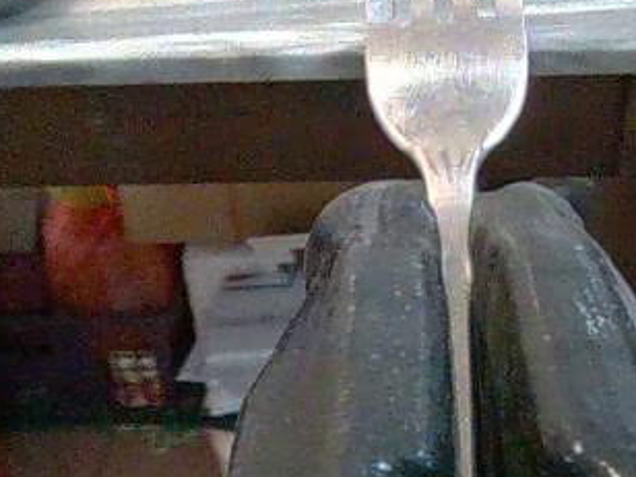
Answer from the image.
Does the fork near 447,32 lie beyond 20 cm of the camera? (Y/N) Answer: N.
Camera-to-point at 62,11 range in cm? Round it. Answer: Roughly 52 cm.
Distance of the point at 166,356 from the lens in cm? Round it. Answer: Roughly 117 cm.
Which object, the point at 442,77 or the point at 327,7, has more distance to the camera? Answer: The point at 327,7.
